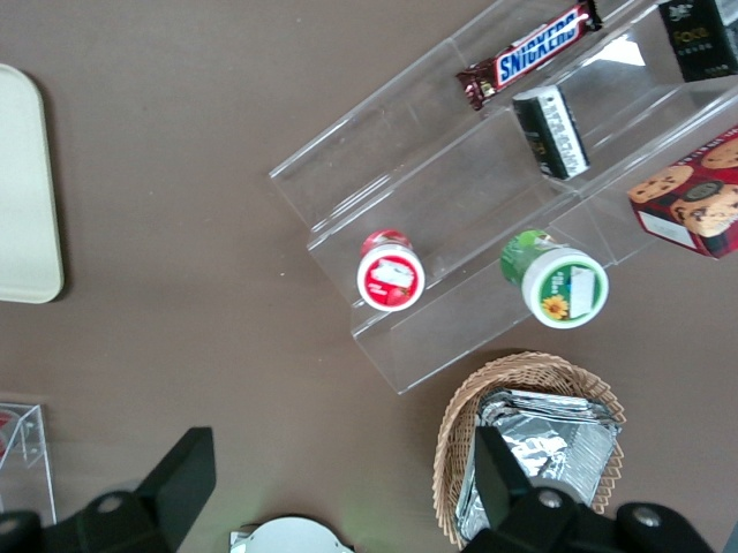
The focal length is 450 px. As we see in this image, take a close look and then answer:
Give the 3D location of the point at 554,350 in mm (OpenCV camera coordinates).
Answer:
(235, 96, 578)

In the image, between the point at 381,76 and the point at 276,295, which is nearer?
the point at 381,76

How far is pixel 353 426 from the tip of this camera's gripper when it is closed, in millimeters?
482

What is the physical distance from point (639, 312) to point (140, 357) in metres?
0.646

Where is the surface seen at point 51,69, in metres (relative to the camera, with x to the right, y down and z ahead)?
(-0.342, -0.220, 0.466)

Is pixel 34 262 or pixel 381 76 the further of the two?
pixel 34 262

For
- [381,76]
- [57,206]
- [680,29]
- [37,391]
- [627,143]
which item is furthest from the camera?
[37,391]

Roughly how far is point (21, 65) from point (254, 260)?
31.4 cm

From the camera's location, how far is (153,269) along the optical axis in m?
0.537

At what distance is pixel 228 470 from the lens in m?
0.633

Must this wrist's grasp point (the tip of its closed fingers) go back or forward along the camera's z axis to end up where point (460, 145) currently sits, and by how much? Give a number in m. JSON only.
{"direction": "forward", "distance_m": 0.263}

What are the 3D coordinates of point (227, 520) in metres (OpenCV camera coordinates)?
(-0.220, 0.366, 0.661)

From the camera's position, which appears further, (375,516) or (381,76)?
(375,516)

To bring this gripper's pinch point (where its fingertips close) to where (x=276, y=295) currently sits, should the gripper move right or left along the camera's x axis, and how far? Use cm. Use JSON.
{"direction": "left", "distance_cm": 11.2}

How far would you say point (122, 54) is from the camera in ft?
1.518

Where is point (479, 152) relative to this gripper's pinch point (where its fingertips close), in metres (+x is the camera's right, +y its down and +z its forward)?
(0.110, -0.172, 0.269)

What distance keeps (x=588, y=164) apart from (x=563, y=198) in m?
0.035

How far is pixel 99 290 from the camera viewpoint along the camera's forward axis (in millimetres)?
545

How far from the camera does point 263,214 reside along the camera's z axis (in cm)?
51.8

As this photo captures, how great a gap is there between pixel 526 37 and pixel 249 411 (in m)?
0.550

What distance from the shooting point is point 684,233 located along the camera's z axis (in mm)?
312

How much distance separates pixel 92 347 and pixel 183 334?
0.400ft

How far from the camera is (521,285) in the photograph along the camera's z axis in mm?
333

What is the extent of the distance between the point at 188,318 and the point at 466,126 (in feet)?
1.335

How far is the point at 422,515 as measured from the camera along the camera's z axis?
662mm

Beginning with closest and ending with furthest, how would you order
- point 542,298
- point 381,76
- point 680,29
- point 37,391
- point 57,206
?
point 542,298
point 680,29
point 381,76
point 57,206
point 37,391

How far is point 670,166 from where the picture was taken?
357 millimetres
